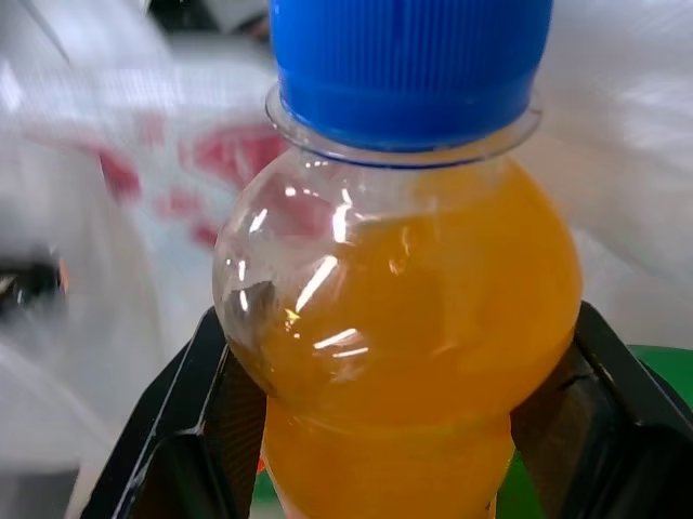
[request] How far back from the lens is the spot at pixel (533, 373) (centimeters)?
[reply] 6.6 centimeters.
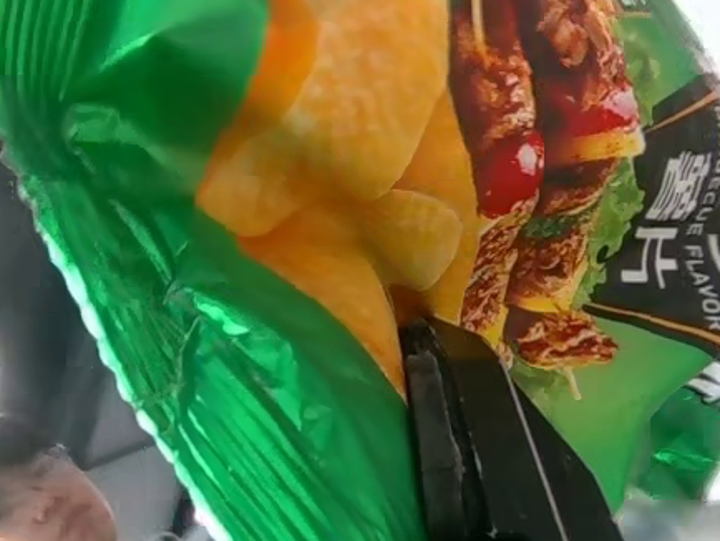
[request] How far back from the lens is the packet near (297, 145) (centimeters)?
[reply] 7.5 centimeters.
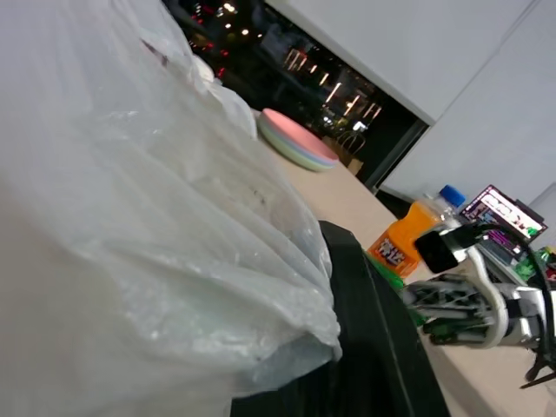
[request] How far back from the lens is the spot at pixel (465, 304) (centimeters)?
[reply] 31.1 centimeters.
